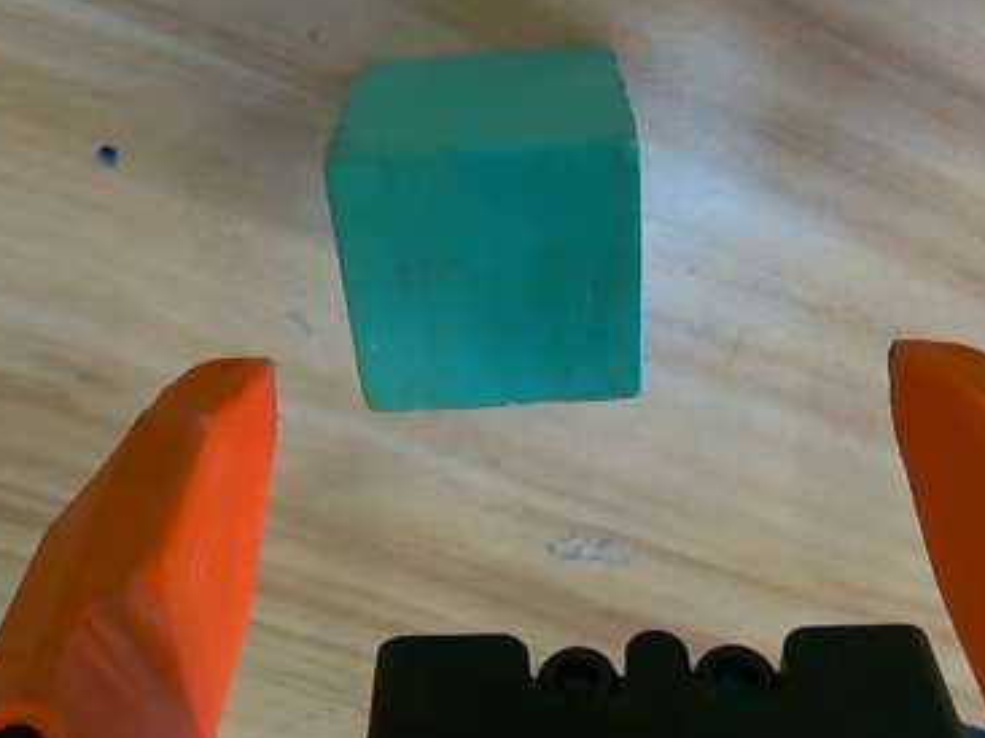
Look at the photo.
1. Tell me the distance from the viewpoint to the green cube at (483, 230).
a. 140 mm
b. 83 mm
a. 140 mm
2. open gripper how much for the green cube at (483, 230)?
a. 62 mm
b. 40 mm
b. 40 mm
